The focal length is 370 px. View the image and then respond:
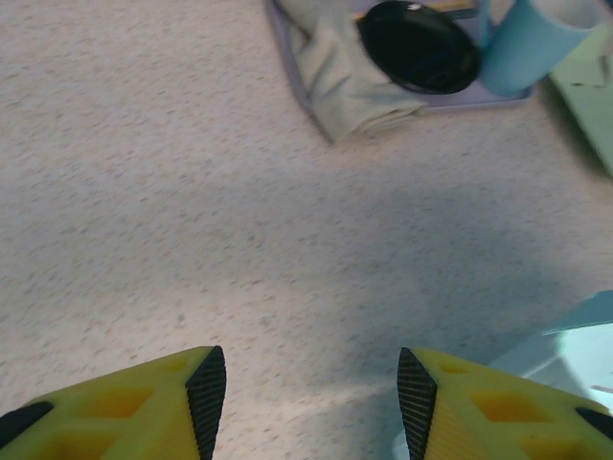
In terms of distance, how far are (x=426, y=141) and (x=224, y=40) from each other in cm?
24.8

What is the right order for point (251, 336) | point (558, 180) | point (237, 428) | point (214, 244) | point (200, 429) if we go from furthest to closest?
point (558, 180)
point (214, 244)
point (251, 336)
point (237, 428)
point (200, 429)

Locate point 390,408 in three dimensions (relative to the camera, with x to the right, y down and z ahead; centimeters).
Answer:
(6.5, 13.8, 28.5)

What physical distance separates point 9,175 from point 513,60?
0.505m

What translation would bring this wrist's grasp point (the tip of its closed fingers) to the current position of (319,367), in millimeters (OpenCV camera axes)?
(9, 72, 195)

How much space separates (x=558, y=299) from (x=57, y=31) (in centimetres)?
56.0

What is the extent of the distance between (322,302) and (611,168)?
1.190ft

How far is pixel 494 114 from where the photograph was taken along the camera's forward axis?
17.55 inches

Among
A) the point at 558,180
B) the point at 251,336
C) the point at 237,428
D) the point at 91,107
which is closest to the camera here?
the point at 237,428

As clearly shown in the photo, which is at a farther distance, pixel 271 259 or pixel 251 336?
pixel 271 259

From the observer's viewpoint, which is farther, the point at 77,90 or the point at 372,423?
the point at 77,90

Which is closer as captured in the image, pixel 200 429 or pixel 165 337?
pixel 200 429

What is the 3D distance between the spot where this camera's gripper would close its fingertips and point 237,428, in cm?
20.3

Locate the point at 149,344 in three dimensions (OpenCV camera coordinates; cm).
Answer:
(-11.4, 8.4, 27.1)

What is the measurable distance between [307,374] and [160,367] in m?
0.224

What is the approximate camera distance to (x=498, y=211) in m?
0.386

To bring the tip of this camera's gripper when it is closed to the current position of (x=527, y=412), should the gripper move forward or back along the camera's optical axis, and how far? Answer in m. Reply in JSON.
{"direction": "back", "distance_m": 0.028}

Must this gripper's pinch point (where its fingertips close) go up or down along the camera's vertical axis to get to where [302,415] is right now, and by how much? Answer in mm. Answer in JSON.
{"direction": "down", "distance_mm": 102}

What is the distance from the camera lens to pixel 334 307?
0.309 m

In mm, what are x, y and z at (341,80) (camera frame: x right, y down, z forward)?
(34, -142, 356)

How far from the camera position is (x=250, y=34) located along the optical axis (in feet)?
1.378

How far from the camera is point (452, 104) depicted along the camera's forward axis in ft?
1.405

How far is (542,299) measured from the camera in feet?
1.157

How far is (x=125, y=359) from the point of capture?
10.37 inches

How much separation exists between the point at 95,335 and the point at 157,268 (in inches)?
2.50

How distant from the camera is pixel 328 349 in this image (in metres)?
0.294

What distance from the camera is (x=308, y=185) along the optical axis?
0.353m
